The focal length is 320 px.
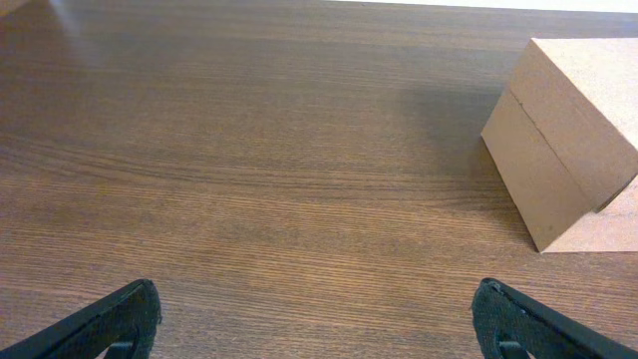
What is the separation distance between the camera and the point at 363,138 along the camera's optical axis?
1.059 feet

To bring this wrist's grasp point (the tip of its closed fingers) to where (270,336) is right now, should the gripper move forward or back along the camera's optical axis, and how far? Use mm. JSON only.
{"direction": "forward", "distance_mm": 109}

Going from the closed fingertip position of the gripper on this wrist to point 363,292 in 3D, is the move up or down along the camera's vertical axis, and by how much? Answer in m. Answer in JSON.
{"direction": "down", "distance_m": 0.043}

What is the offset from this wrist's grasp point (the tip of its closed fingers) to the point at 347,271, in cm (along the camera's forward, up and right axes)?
(13.7, -3.2, 2.0)

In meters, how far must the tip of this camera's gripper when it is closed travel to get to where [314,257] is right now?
0.146

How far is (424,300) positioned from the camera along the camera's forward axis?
0.219 meters

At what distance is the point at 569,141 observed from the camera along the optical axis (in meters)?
0.214

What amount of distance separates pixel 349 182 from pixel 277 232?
77 mm

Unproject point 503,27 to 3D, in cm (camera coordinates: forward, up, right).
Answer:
(48.6, 23.2, 27.8)

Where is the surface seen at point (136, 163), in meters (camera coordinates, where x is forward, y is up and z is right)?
(0.299, 0.016, -0.171)

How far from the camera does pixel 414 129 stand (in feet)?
1.092

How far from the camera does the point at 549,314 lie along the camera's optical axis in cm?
7.0

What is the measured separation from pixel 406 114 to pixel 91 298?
319 mm

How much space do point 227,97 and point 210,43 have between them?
136 mm

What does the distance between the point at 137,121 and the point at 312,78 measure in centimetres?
20.1

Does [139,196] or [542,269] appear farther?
[139,196]

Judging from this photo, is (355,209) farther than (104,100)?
No

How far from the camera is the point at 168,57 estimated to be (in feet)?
1.391

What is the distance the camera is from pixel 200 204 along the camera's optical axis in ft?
0.881

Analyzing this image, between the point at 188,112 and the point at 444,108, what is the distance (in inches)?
10.95

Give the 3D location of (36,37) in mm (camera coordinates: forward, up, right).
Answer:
(460, 205, -408)

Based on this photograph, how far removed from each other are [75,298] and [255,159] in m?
0.169

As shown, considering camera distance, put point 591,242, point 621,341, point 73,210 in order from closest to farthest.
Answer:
point 621,341 < point 591,242 < point 73,210

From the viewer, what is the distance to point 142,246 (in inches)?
9.59

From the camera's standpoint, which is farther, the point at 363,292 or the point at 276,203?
the point at 276,203

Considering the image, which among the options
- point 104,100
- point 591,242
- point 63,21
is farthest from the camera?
point 63,21

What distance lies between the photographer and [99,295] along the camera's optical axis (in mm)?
219
